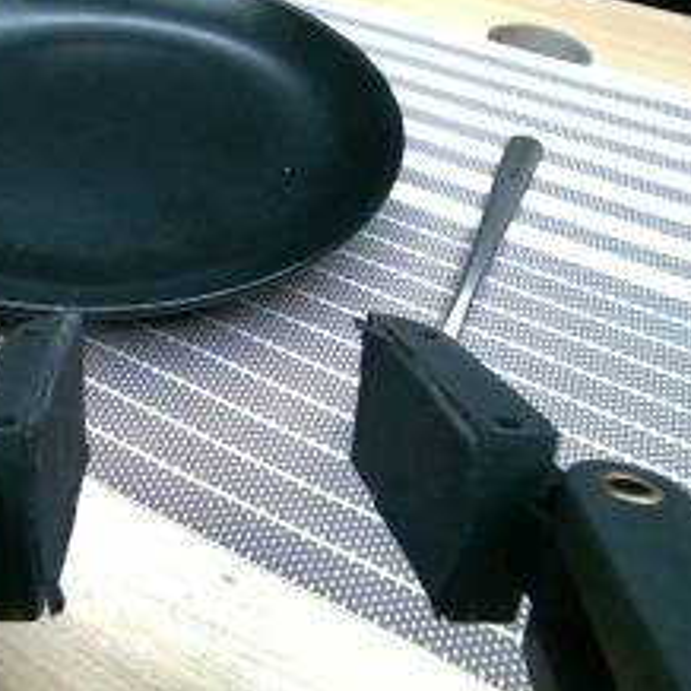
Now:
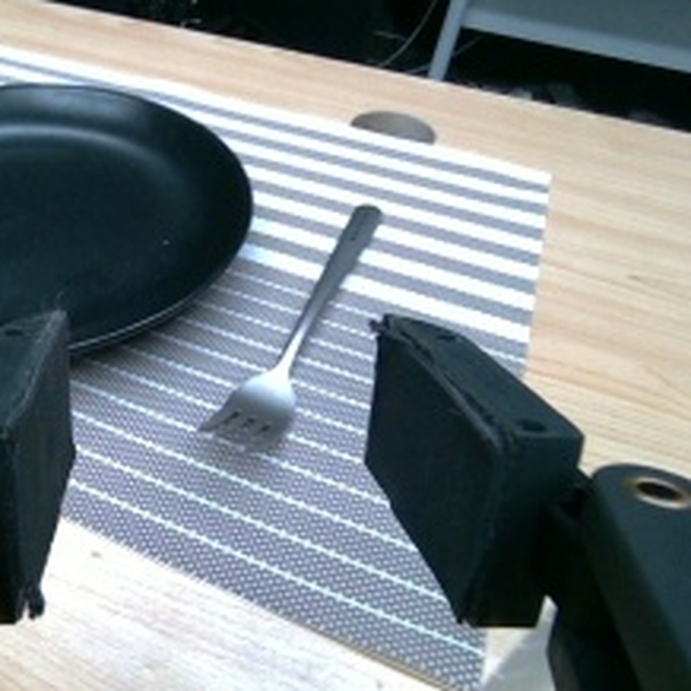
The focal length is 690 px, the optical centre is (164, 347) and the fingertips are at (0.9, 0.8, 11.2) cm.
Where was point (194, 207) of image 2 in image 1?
[322, 127]
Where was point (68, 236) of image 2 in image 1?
[164, 154]
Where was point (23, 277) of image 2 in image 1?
[113, 204]
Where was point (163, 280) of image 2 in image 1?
[288, 216]
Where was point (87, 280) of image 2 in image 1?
[193, 211]
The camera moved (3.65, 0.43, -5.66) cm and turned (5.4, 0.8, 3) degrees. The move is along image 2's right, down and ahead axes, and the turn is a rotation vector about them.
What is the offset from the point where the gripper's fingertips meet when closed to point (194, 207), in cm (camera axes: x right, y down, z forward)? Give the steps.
Match in image 1: (322, 127)
Lens distortion: small
With the camera's turn undone = (322, 127) rotated by (-5.4, -0.8, -3) degrees = (298, 190)
Disparity in x = 298 - 194 = 104 px
Pixels from centre = 298 - 164 = 134 px
Depth = (focal length · move right - pixels from centre · move ahead) / disparity = (690 · 3.65 - 134 · (-5.66)) / 104 = (2518.5 - (-758.44)) / 104 = 3276.94 / 104 = 31.5 cm
Right of the camera = (x - centre x) · depth / focal length = (194 - 164) · 31.5 / 690 = 1.4 cm
Down from the camera = (y - centre y) · depth / focal length = (207 - 347) · 31.5 / 690 = -6.4 cm
From the fingertips = (right, down, depth) - fingertips = (1.4, -6.4, 31.5) - (0.9, 0.8, 11.2) = (0.5, -7.2, 20.3) cm
Would the fingertips close on that exact spot? no
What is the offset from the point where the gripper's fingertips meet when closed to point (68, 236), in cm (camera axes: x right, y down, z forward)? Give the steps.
Match in image 1: (164, 154)
Lens distortion: small
With the camera's turn undone = (164, 154) rotated by (-5.4, -0.8, -3) degrees = (146, 223)
Disparity in x = 146 - 68 = 78 px
Pixels from centre = 146 - 164 = -18 px
Depth = (focal length · move right - pixels from centre · move ahead) / disparity = (690 · 3.65 - (-18) · (-5.66)) / 78 = (2518.5 - 101.88) / 78 = 2416.62 / 78 = 31.0 cm
Right of the camera = (x - centre x) · depth / focal length = (68 - 164) · 31.0 / 690 = -4.3 cm
Down from the camera = (y - centre y) · depth / focal length = (236 - 347) · 31.0 / 690 = -5.0 cm
From the fingertips = (right, down, depth) - fingertips = (-4.3, -5.0, 31.0) - (0.9, 0.8, 11.2) = (-5.2, -5.8, 19.8) cm
Would the fingertips close on that exact spot? no
